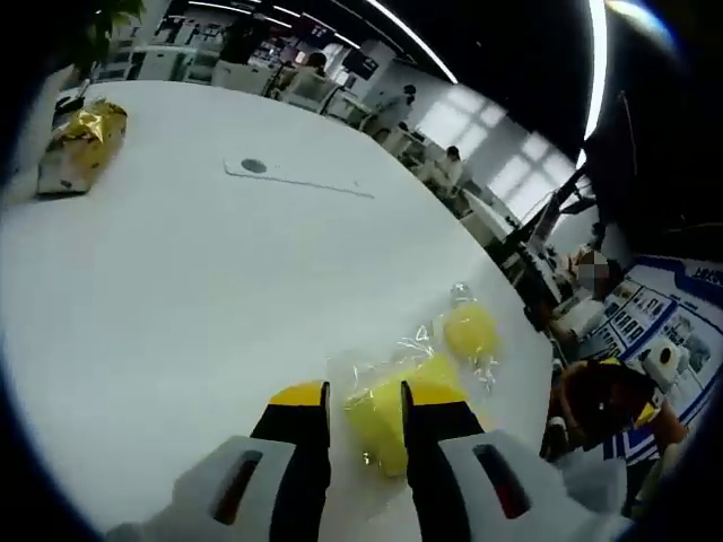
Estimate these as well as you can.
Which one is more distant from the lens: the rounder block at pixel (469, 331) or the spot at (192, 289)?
The rounder block at pixel (469, 331) is further.
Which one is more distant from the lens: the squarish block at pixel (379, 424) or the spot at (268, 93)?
The spot at (268, 93) is further.
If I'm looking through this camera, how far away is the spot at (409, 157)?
The camera is 405.8 centimetres from the spot at (409, 157).
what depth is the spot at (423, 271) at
Estimated at 37.4 centimetres.
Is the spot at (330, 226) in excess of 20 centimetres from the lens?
Yep
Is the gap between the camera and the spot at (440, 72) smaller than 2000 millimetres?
Nope
